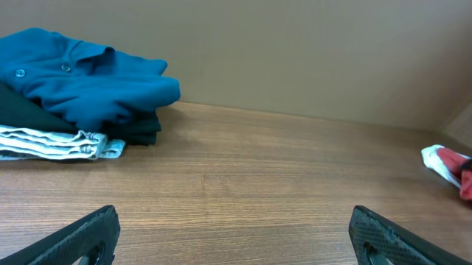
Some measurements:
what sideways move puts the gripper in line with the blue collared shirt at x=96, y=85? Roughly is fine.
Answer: 21 cm to the left
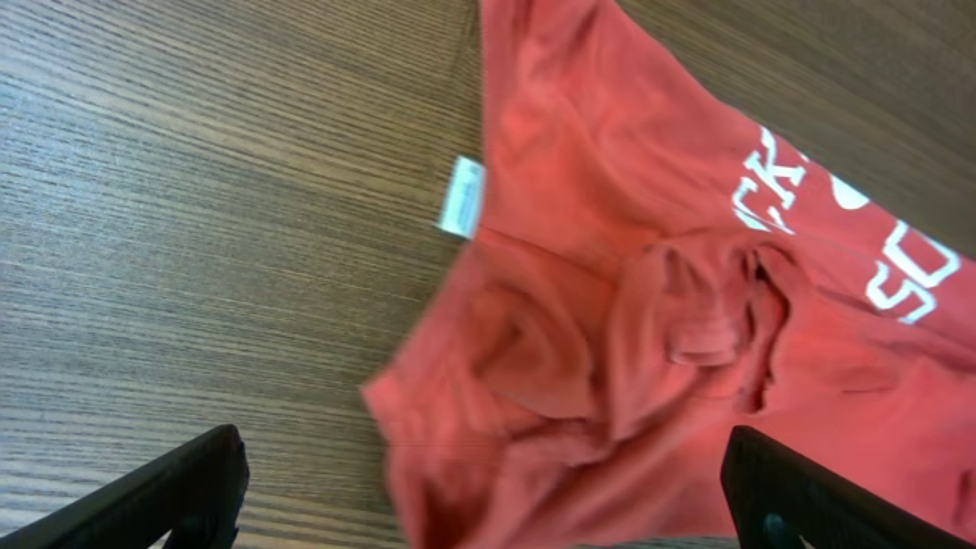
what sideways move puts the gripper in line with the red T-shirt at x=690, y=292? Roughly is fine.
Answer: 10 cm to the right
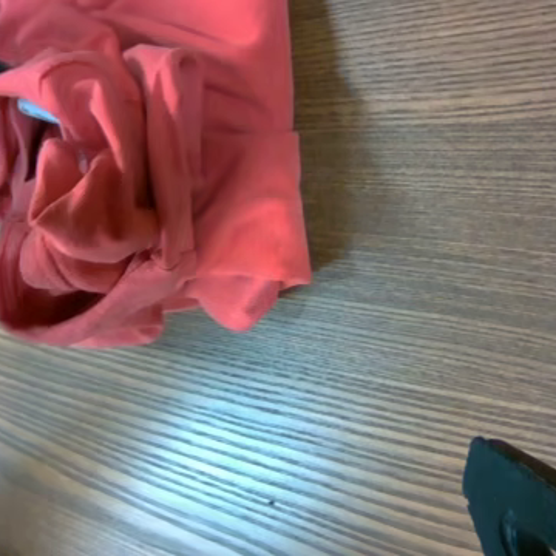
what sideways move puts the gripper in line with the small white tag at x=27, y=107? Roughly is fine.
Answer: 9 cm to the left
